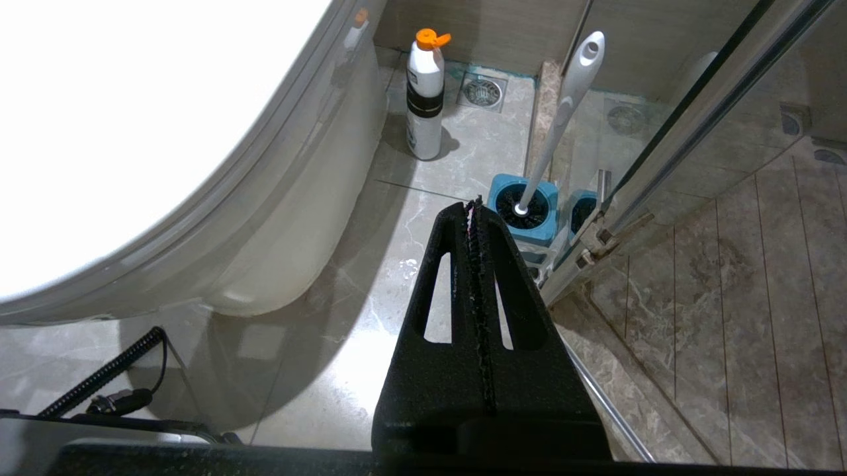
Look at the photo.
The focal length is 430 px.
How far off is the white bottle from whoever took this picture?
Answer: 25.0 inches
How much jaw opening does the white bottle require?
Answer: 2.2 inches
